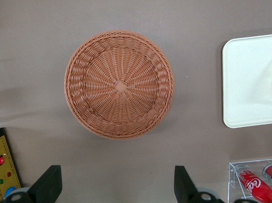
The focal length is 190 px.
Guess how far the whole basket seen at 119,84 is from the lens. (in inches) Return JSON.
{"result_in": 22.0}
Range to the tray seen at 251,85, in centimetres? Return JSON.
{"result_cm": 57.5}
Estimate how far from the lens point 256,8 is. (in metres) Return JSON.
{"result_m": 0.537}
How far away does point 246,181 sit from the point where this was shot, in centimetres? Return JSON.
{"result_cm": 55.7}
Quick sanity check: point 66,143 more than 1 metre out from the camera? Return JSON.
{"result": false}
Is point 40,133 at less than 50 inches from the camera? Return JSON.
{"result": true}
